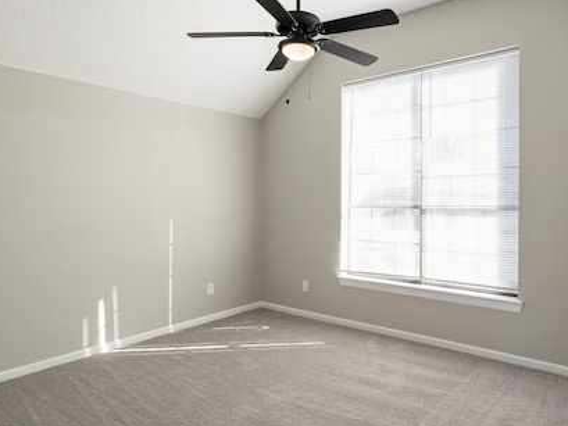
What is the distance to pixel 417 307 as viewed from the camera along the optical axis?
12.5 ft

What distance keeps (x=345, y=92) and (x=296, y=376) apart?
2811mm

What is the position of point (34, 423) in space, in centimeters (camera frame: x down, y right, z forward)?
(124, -144, 278)

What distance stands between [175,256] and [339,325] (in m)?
1.82

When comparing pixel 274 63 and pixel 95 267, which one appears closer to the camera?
pixel 274 63

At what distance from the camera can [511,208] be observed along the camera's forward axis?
3.23 metres

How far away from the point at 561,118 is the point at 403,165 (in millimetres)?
1434

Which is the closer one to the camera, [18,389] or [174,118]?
[18,389]

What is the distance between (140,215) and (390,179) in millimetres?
2406

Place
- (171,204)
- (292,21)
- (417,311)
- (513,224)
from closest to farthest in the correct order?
(292,21)
(513,224)
(417,311)
(171,204)

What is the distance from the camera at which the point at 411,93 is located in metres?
3.87

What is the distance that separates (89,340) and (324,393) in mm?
2163

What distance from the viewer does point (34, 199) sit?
11.8 ft

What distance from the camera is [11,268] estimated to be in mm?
3522

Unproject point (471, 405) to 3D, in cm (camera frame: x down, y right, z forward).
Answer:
(124, 121, 261)

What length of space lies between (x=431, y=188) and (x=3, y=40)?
11.3 feet

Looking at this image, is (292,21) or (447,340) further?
(447,340)

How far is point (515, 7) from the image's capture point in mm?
3106

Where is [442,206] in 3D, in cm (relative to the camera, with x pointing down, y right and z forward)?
(-6, 143, 366)

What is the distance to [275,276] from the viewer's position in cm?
514

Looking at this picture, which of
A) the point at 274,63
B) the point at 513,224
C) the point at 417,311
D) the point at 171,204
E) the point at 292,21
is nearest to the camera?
the point at 292,21

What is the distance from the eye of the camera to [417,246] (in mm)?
3891

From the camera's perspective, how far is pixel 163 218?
4423 millimetres
